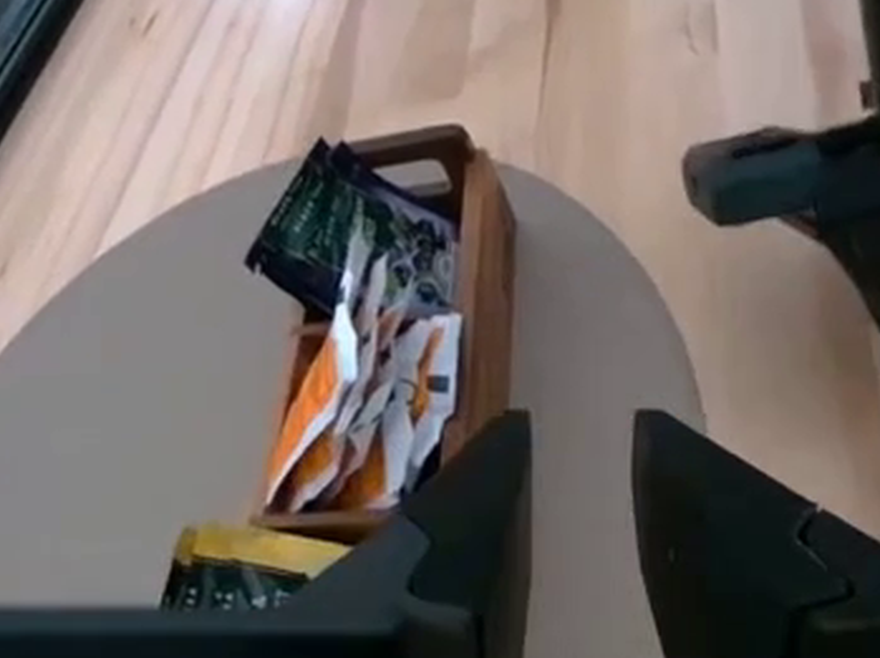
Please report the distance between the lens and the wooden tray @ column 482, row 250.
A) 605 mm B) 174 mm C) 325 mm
C) 325 mm
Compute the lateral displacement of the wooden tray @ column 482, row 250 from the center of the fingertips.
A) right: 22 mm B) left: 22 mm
B) left: 22 mm
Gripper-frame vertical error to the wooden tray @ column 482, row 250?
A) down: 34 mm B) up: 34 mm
A) down: 34 mm
